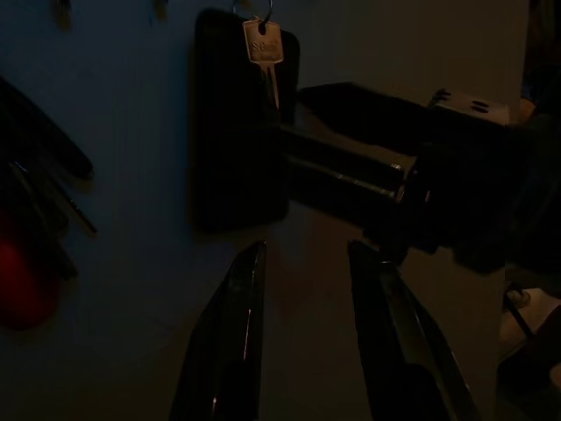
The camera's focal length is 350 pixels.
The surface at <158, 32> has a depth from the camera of 160 millimetres.
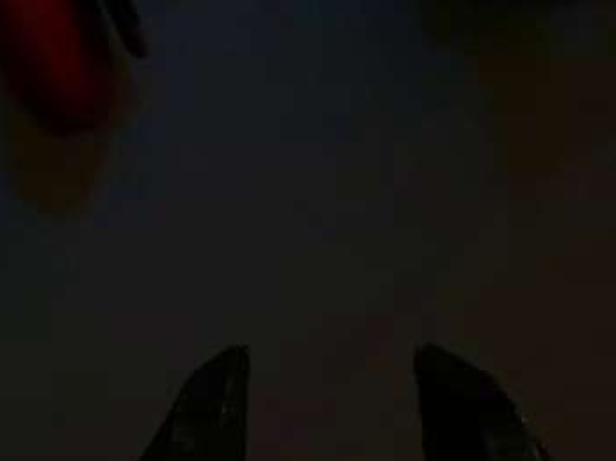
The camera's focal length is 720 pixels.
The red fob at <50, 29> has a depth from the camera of 144 millimetres.
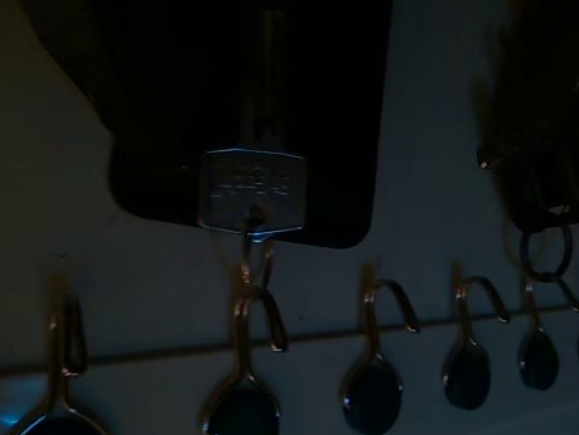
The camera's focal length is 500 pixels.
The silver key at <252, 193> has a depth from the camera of 115 millimetres.
